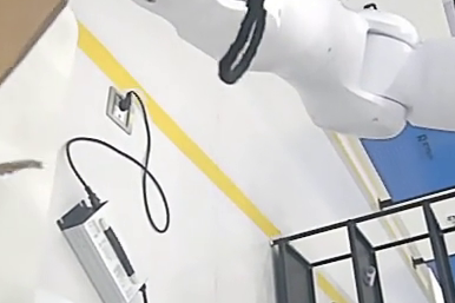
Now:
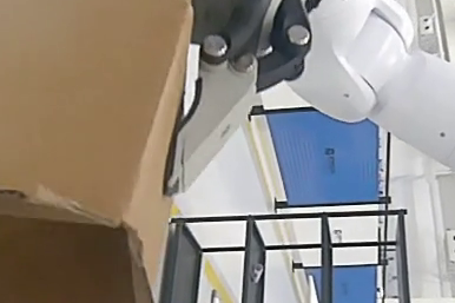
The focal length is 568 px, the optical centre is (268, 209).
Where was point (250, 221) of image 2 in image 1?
[351, 225]
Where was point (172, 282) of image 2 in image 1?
out of view
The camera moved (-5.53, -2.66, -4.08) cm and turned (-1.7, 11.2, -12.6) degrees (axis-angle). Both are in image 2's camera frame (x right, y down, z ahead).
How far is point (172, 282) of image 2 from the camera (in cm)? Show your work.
Match in image 1: out of view, so can't triangulate
Depth ≈ 256.3 cm
